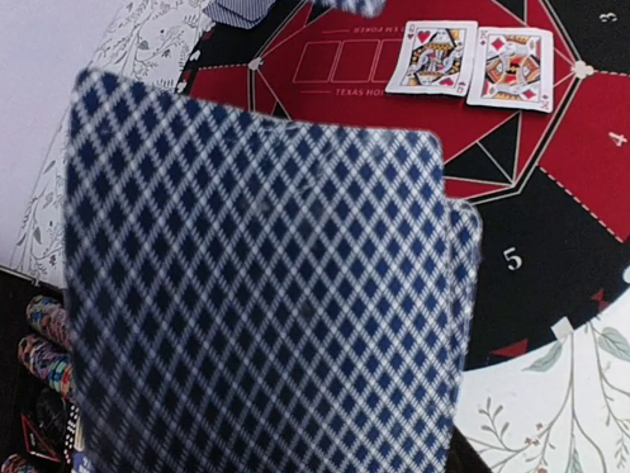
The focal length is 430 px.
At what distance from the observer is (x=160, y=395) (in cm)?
5.0

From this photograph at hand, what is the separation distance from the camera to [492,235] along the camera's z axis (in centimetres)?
26.0

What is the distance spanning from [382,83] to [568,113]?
0.480 feet

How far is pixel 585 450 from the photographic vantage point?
20.2 centimetres

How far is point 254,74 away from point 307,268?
369 millimetres

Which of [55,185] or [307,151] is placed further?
[55,185]

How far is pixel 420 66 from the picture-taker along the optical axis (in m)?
0.315

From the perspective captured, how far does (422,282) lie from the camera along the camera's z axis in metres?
0.066

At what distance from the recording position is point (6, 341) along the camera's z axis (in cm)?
37.7

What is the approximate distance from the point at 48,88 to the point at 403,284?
2.086ft

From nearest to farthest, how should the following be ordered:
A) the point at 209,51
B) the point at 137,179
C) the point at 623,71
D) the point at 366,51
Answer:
the point at 137,179
the point at 623,71
the point at 366,51
the point at 209,51

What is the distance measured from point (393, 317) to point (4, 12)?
63.3 cm

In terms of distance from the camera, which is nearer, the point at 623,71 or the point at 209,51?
the point at 623,71

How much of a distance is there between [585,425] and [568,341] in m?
0.053

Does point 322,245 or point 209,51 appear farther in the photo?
point 209,51

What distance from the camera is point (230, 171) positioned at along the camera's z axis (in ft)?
0.183

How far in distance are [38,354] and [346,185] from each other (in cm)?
42.0

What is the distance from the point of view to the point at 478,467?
6.9 centimetres

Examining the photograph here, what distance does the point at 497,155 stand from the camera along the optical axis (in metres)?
0.273

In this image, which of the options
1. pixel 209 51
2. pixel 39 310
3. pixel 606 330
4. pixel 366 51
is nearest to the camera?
pixel 606 330

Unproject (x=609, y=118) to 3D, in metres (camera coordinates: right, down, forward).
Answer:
(0.204, -0.080, 0.244)

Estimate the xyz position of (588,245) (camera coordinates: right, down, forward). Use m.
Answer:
(0.170, 0.007, 0.232)

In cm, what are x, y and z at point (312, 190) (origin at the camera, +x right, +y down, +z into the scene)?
(0.0, -0.7, 6.2)
